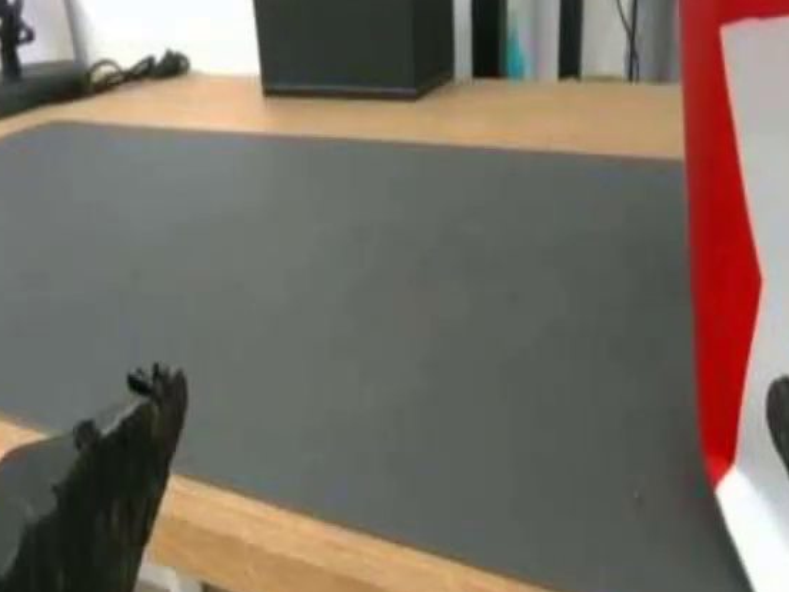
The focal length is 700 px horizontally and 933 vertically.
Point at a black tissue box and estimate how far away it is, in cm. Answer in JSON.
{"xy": [370, 35], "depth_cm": 75.3}
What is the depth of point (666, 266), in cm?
41.2
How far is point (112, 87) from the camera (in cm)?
94.3
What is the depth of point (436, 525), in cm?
27.1
